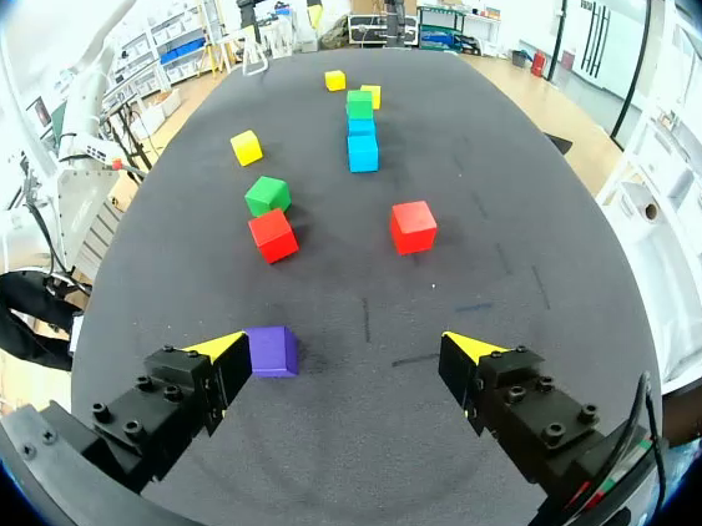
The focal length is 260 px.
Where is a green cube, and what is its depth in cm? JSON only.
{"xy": [267, 196], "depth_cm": 22.8}
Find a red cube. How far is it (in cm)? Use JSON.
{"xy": [414, 228], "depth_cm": 19.9}
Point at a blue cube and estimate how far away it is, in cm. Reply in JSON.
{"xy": [362, 146], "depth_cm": 26.5}
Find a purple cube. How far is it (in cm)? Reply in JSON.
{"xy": [273, 343], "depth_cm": 15.1}
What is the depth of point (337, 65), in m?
0.524
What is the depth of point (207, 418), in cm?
6.1
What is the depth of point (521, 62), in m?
2.933
